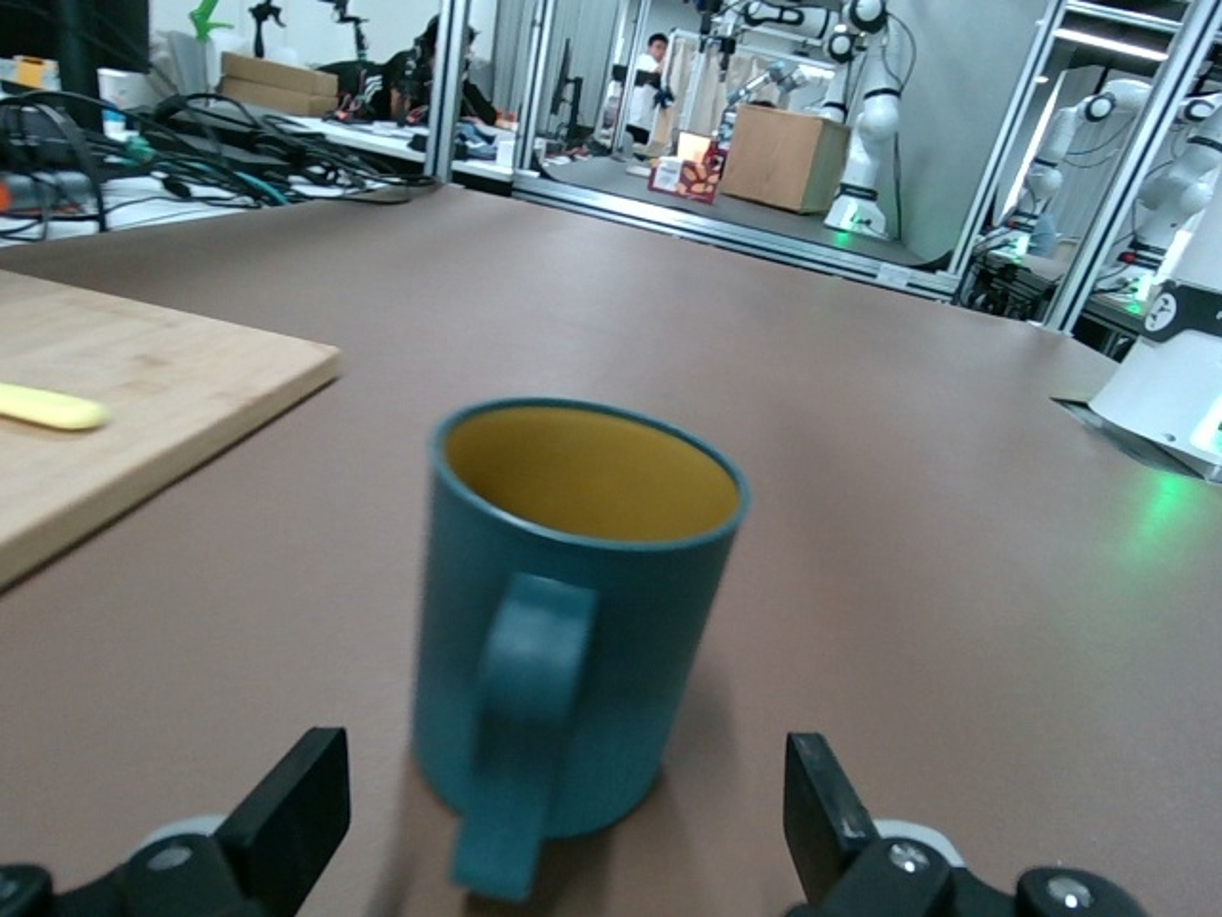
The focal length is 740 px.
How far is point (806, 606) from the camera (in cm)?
32.3
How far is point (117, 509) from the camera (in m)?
0.276
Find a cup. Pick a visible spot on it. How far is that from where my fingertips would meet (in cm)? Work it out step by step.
Where the fingertips would meet: at (570, 746), depth ≈ 16.4 cm
Cup: at (592, 625), depth ≈ 15.1 cm
Ahead = object depth − fingertip depth = 15.1 − 16.4 = -1.3 cm
Right of the fingertips ≈ 0.5 cm
Down from the fingertips ≈ -3.0 cm
Total distance = √(ahead² + right² + down²) = √((-1.3)² + 0.5² + (-3.0)²) = 3.3 cm
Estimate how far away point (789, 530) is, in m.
0.387
